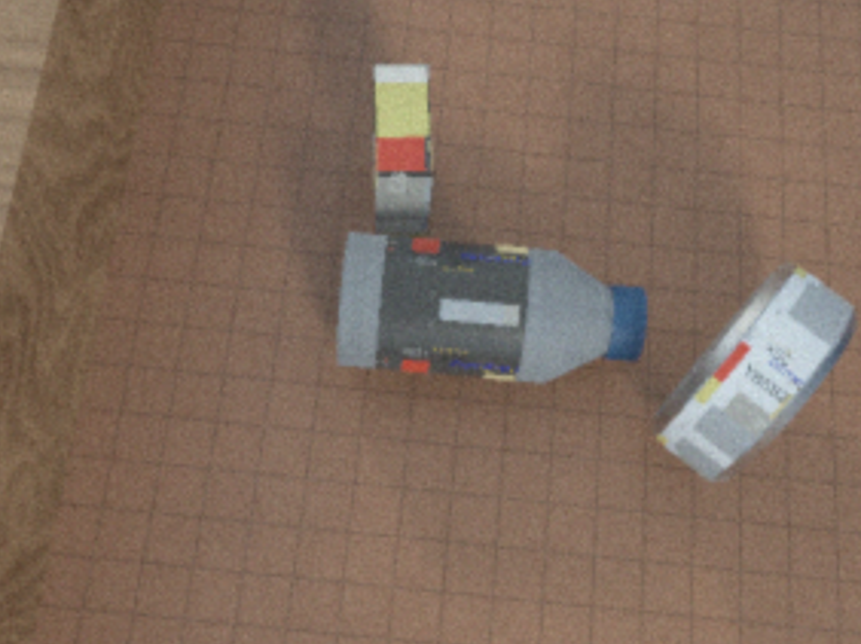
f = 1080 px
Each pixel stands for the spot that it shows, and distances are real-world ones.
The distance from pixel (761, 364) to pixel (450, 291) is 11.5 cm.
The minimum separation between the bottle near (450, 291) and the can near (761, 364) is 1.9 cm.
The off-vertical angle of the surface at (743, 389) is 57 deg.
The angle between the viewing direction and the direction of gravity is 19 deg.
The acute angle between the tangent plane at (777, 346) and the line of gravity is 83 deg.
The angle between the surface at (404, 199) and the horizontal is 90 deg.
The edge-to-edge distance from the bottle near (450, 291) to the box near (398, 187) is 0.9 cm.
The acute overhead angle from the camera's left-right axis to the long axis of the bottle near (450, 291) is 4 deg.
